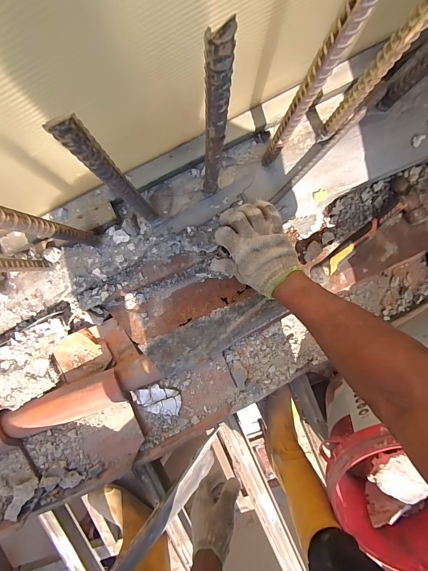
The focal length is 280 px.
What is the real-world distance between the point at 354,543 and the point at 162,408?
0.43 meters

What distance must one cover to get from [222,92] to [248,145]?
313mm

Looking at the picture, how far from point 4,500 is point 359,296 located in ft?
2.96

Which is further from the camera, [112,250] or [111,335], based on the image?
[111,335]

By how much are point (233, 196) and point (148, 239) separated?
165 millimetres

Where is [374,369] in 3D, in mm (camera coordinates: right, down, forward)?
(156, 86, 291)

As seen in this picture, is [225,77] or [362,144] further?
[362,144]

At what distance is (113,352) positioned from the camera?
56.4 centimetres

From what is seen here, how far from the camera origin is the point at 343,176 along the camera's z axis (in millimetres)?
547

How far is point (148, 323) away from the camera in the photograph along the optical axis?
0.56 meters

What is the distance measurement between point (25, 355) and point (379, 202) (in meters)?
0.86

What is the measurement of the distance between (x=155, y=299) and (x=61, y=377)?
243mm

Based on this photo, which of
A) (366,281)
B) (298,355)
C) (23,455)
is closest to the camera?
(23,455)

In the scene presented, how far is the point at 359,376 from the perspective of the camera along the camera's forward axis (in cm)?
31.0

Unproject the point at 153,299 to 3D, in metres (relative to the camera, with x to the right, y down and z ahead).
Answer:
(-0.130, 0.033, 0.580)

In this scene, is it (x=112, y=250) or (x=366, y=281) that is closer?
(x=112, y=250)

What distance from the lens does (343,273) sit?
0.71 metres

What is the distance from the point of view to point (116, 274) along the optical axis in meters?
0.52

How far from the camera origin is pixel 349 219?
75.7cm

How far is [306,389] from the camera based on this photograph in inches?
29.23

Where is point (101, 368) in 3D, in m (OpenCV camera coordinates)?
(-0.231, 0.172, 0.536)

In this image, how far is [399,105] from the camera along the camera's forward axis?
21.23 inches

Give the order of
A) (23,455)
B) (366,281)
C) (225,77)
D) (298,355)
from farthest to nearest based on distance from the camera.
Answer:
1. (366,281)
2. (298,355)
3. (23,455)
4. (225,77)
